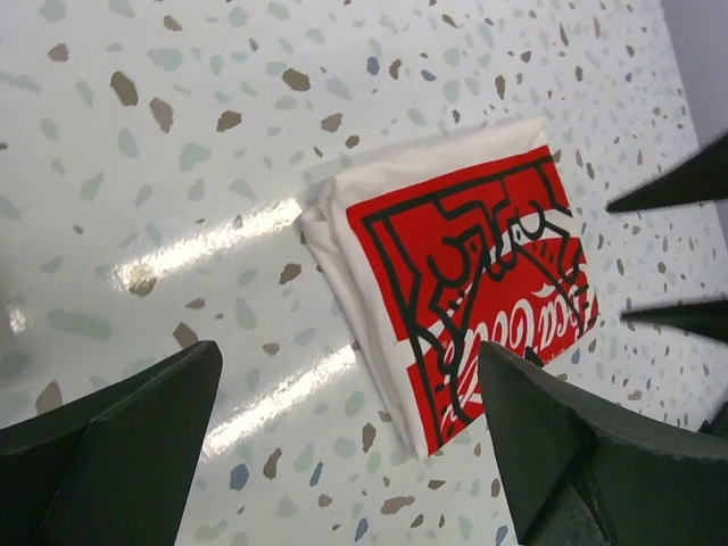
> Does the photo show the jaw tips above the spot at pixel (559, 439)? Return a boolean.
True.
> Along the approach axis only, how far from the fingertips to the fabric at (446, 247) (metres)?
0.164m.
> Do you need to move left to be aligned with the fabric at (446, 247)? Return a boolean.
False
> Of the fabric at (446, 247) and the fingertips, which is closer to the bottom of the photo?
The fingertips.
